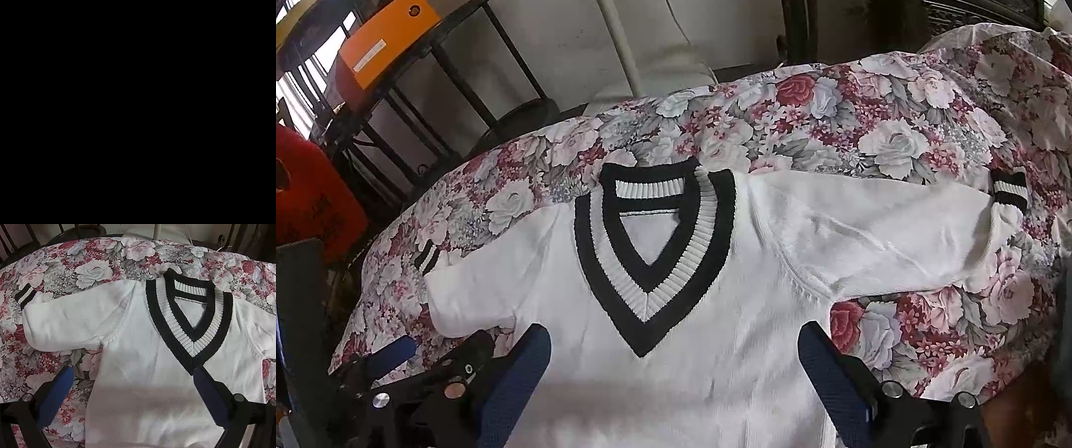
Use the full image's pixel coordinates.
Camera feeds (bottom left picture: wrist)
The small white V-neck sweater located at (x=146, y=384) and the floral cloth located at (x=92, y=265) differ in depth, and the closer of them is the small white V-neck sweater.
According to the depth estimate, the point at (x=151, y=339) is 12 inches from the camera.
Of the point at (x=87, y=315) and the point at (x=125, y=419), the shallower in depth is the point at (x=125, y=419).
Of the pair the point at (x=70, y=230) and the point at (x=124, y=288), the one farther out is the point at (x=70, y=230).
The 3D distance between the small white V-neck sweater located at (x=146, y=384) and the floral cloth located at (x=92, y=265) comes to 13 inches.
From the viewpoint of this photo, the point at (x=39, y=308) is 12 inches away.
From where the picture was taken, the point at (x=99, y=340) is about 11 inches away.
